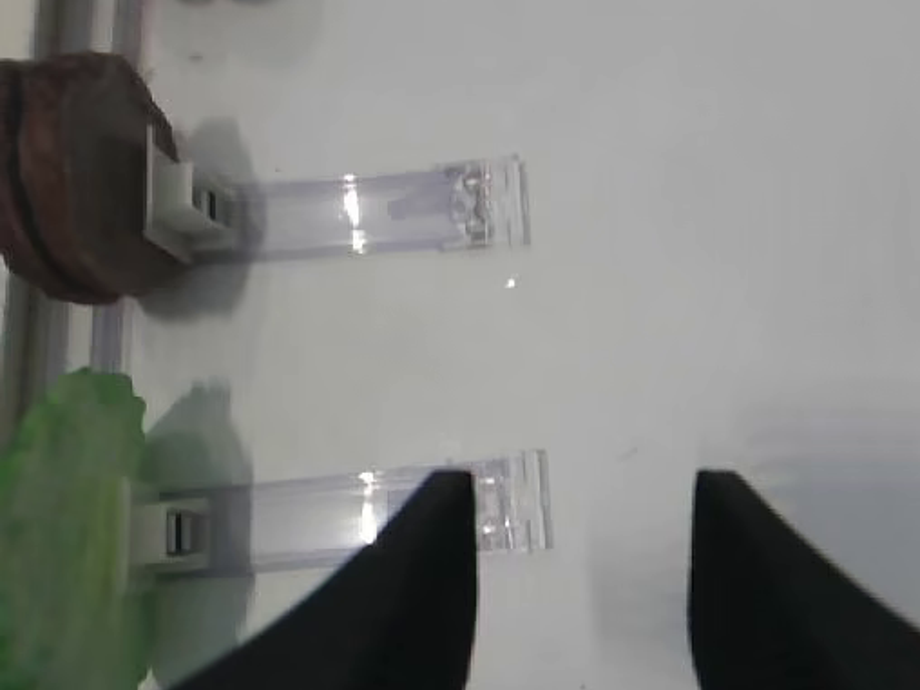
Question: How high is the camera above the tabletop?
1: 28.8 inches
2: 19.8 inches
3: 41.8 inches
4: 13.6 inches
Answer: 4: 13.6 inches

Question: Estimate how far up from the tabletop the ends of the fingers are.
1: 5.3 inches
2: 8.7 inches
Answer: 2: 8.7 inches

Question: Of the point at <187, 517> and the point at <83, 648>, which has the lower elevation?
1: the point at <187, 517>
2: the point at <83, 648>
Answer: 1: the point at <187, 517>

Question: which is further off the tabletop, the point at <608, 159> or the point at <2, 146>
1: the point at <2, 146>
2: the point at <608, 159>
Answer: 1: the point at <2, 146>

